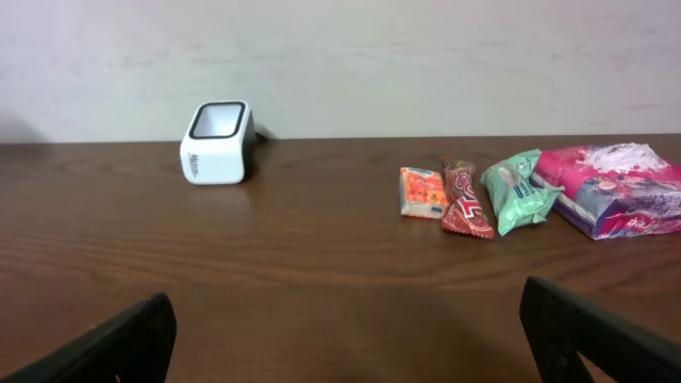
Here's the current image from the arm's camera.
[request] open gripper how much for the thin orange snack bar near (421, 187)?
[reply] 0.05 m
